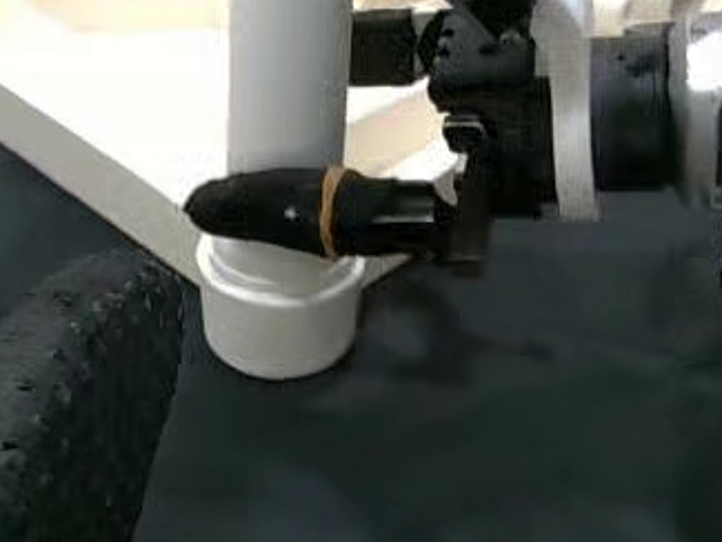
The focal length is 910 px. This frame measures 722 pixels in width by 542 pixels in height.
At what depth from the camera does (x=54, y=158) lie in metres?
0.383

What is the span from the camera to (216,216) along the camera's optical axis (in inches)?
10.92

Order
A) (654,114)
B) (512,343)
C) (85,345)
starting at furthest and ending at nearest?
1. (512,343)
2. (654,114)
3. (85,345)

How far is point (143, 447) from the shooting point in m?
0.087

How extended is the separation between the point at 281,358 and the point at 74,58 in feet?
0.804

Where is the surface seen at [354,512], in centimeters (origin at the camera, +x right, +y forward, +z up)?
(-0.2, 28.5, -7.4)

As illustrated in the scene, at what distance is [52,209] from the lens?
0.380 metres

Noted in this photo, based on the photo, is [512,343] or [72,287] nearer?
[72,287]

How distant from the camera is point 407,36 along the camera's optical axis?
1.011 feet

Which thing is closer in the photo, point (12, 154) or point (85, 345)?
point (85, 345)

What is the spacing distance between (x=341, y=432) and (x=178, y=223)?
9.8 centimetres

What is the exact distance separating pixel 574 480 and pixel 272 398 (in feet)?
0.347

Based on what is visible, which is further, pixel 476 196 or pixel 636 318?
pixel 636 318

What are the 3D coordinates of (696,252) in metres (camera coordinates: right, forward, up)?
(0.156, 0.414, 0.008)

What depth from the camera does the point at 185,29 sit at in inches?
20.09

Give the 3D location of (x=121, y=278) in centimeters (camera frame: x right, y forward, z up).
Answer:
(-2.3, 8.8, -0.1)

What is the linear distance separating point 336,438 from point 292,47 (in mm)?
130

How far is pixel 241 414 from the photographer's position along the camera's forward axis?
31.1 cm

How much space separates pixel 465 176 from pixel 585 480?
11.4 centimetres

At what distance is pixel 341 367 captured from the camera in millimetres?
333

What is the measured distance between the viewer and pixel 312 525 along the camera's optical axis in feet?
0.919

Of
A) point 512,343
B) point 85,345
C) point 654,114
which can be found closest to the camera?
point 85,345

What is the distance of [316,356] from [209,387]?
0.038 m
